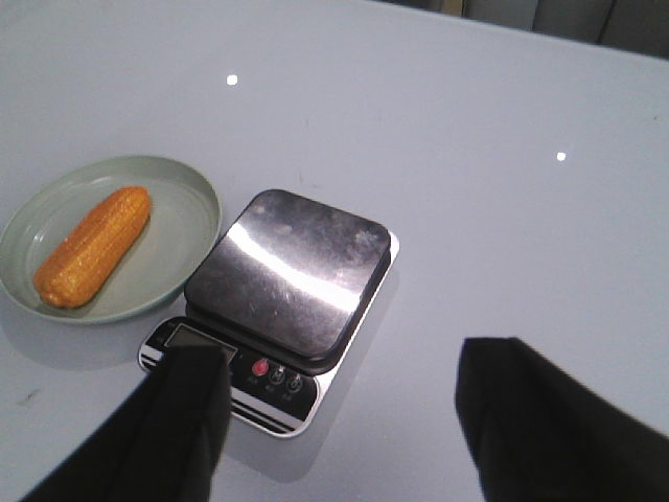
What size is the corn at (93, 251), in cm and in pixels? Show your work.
Real span ≈ 13.2 cm
Edges: (47, 302), (147, 192)
Span in pixels = √((147 − 47)² + (302 − 192)²) = 149 px
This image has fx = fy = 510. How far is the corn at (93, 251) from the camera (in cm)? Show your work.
Depth = focal length × real span ÷ span in pixels = 510 × 13.2 ÷ 149 = 45.2 cm
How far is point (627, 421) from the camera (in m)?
0.08
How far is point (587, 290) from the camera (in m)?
0.45
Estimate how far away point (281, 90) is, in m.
0.66
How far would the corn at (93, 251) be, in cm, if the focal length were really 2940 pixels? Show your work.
Depth = focal length × real span ÷ span in pixels = 2940 × 13.2 ÷ 149 = 260.5 cm
